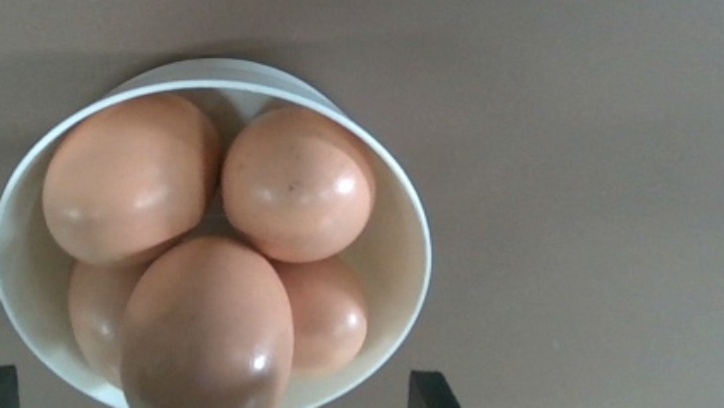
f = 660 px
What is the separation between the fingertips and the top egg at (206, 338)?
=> 1.9 centimeters from the fingertips.
